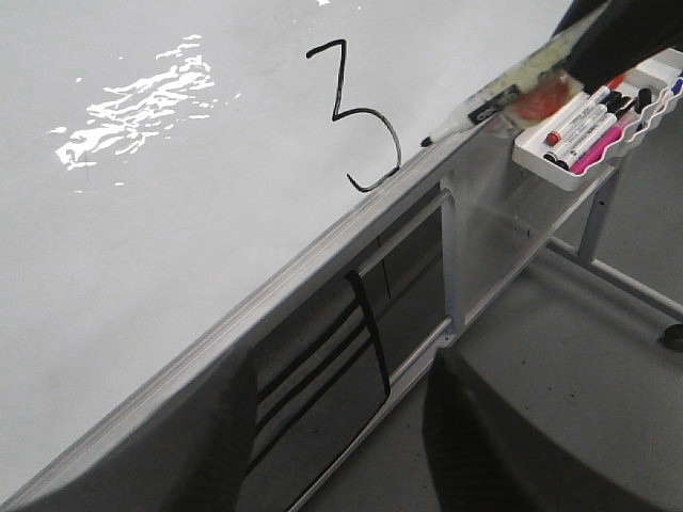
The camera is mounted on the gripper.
Operator: If the image were cropped to keep only x >= width / 2, would the part of the whiteboard seen at (176,157) be cut out?
Robot: yes
Operator: Which way should a virtual pan shift the view, left or right, so that the whiteboard seen at (176,157) drifts toward the edge?
Robot: right
